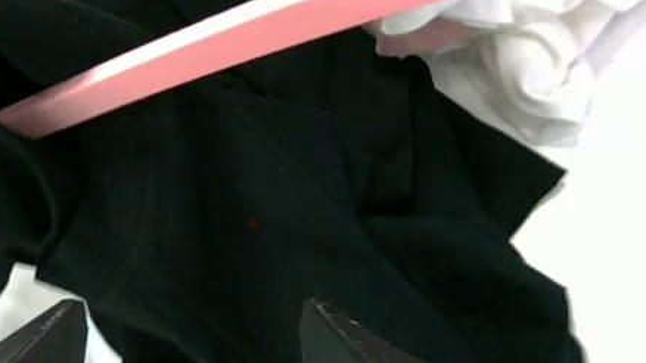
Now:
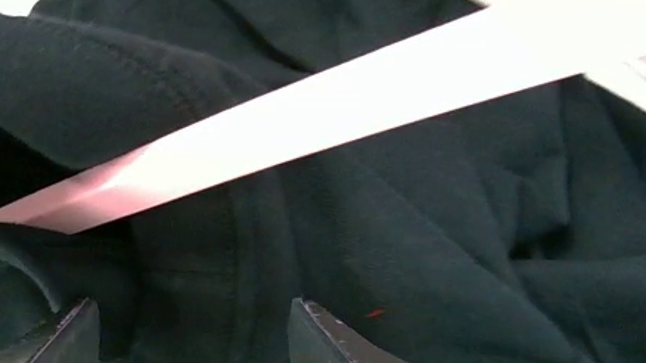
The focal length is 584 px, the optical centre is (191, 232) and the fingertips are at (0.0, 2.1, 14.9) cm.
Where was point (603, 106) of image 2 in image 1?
[445, 112]
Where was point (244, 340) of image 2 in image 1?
[149, 222]
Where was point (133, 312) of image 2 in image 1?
[76, 196]
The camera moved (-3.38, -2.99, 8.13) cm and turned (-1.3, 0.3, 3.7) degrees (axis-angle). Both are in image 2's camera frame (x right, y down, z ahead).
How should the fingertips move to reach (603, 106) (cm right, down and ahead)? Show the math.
Same point in image 1: (445, 112)
Lens distortion: small
Corrected for the turn = (445, 112) rotated by (1.3, -0.3, -3.7) degrees = (434, 82)
Shift in x = 434 - 603 = -169 px
Pixels from centre = 434 - 191 = 243 px
Depth = (focal length * move right - pixels from centre * move ahead) / shift = (584 * (-3.38) - 243 * 8.13) / (-169) = (-1973.92 - 1975.59) / (-169) = -3949.51 / (-169) = 23.4 cm
Right of the camera: about 16.8 cm
Down from the camera: about -5.1 cm
From the fingertips = (right, down, depth) - fingertips = (16.8, -5.1, 23.4) - (0.0, 2.1, 14.9) = (16.8, -7.2, 8.5) cm
If I closed now, would that point be between the fingertips? no
